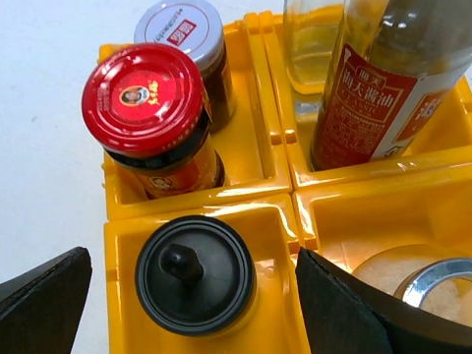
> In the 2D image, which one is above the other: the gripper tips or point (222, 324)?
the gripper tips
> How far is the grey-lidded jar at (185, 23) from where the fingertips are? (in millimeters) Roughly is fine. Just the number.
186
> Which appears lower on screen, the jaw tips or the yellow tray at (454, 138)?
the jaw tips
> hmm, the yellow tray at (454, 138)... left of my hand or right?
right
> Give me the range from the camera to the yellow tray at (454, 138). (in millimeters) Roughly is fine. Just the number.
245
